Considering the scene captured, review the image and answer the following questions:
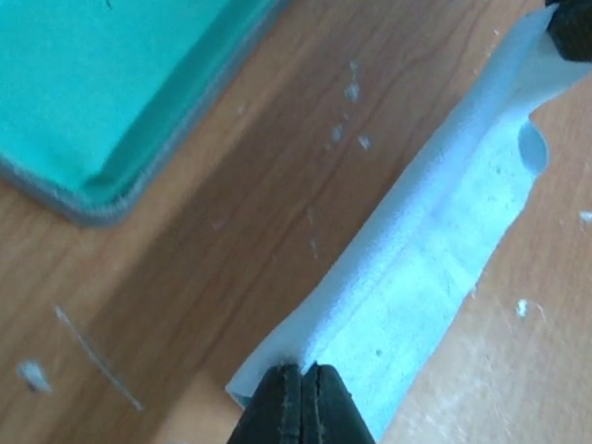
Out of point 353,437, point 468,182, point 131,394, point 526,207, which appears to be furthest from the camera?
point 526,207

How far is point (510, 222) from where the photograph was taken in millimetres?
163

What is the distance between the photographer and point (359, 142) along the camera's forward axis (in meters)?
0.160

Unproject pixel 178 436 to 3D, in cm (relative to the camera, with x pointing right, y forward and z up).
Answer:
(-2.6, 11.9, -4.8)

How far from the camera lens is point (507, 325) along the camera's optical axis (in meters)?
0.160

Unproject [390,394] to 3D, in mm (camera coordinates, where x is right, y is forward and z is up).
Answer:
(24, 137, -44)

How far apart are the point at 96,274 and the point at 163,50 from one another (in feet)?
0.208

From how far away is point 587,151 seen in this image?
0.644 feet

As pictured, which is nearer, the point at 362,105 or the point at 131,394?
the point at 131,394

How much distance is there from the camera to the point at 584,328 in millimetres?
171

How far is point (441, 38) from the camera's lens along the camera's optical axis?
0.186 meters

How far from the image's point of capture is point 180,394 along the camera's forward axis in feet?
0.400

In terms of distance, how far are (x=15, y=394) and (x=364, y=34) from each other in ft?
0.467

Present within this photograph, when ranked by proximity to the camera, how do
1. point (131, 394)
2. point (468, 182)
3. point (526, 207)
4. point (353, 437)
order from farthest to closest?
point (526, 207), point (468, 182), point (131, 394), point (353, 437)

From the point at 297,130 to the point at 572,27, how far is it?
0.075 meters

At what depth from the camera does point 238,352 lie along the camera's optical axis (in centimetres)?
12.9

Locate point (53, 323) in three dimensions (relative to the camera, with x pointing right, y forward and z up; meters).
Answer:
(-0.054, 0.116, -0.022)

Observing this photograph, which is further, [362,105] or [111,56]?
[362,105]

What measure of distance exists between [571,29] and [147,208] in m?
0.112

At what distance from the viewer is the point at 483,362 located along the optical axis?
6.05 inches

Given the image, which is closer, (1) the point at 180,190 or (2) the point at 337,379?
(2) the point at 337,379

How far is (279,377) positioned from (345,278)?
27 mm
